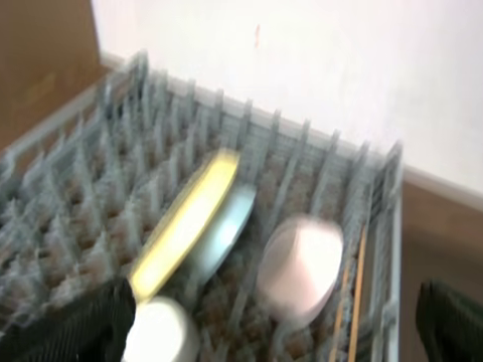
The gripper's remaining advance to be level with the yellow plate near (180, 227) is 16.8 centimetres.
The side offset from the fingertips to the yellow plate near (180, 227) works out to 7.9 centimetres to the left.
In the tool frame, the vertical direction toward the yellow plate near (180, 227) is down.
